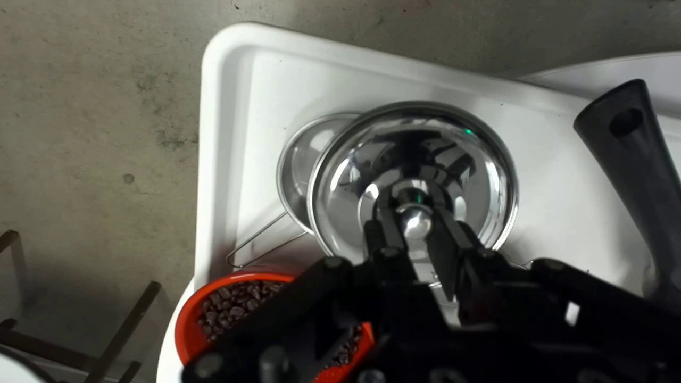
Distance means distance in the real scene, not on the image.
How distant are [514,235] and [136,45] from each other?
1.049 meters

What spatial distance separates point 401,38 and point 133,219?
38.23 inches

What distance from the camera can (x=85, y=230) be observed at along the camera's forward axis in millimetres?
1281

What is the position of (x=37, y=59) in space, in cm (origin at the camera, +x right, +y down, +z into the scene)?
(-81.2, -35.8, 104.7)

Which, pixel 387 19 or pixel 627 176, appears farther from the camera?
pixel 387 19

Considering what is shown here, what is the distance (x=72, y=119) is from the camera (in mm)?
1111

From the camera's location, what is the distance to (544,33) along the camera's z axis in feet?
3.037

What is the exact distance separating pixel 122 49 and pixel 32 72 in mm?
283

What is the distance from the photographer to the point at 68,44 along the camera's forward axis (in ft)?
3.351

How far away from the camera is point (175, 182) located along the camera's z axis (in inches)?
45.67

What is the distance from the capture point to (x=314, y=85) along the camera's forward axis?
256 mm

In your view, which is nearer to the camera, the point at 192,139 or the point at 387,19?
the point at 387,19

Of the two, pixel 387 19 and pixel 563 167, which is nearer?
pixel 563 167

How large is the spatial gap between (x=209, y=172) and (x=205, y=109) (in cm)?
4.3

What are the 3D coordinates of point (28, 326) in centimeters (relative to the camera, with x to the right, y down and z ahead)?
(-120.2, 51.5, 150.5)

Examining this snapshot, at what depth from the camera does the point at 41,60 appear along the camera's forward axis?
1049 millimetres

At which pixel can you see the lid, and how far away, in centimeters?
[407, 152], 17.5 centimeters

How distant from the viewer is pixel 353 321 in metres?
0.123
